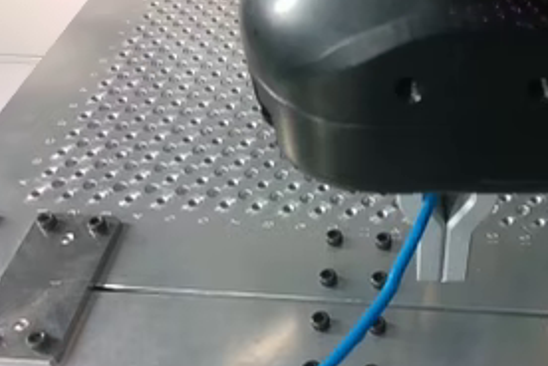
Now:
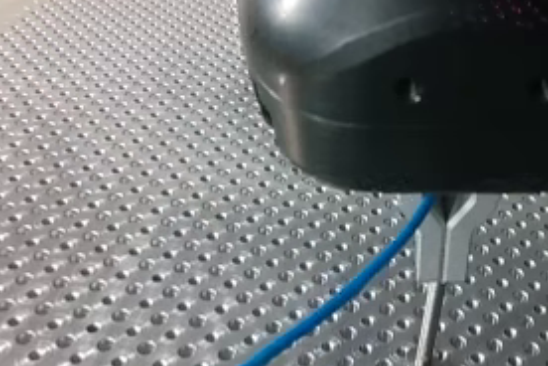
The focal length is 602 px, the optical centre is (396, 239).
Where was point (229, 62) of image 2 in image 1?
out of view
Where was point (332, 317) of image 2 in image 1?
out of view
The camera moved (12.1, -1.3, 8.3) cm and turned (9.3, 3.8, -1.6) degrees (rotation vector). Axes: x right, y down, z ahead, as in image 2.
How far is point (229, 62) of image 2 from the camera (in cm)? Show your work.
Same point in image 1: out of view, so can't triangulate
Estimated depth ≈ 56.4 cm
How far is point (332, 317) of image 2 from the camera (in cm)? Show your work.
Same point in image 1: out of view, so can't triangulate
Estimated depth ≈ 33.3 cm
